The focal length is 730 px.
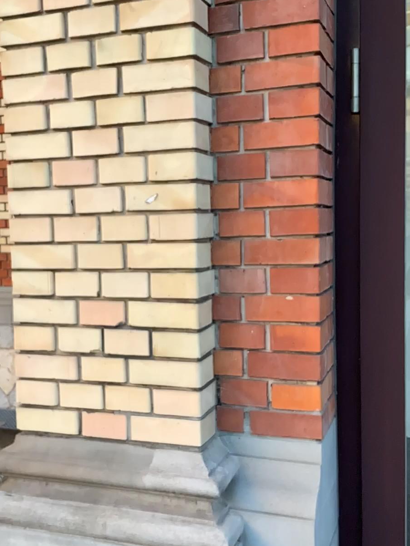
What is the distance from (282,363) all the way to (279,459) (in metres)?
0.23

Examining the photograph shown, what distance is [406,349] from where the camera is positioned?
3974 mm

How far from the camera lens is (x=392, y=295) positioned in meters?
1.95

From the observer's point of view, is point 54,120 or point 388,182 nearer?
point 54,120

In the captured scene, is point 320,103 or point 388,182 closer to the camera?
point 320,103

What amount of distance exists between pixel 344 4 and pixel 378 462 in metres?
1.18

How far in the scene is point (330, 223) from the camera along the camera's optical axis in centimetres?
176

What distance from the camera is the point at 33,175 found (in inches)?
70.7

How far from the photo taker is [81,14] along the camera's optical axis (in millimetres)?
1721

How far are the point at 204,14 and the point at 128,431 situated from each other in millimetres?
1027

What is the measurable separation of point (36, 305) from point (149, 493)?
537mm

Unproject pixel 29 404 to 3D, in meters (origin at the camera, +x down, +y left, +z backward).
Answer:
(0.34, 0.45, -1.86)

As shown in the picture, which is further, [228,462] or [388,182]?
[388,182]

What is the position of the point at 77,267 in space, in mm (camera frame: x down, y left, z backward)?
(-13, 313, -1784)

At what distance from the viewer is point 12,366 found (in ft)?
6.15

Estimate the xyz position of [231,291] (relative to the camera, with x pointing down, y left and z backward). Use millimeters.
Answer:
(46, -65, -1810)

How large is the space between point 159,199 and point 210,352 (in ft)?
1.35

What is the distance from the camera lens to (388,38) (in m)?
1.88

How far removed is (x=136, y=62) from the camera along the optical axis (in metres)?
1.69

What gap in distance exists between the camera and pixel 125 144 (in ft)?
5.63

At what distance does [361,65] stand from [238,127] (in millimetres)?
367
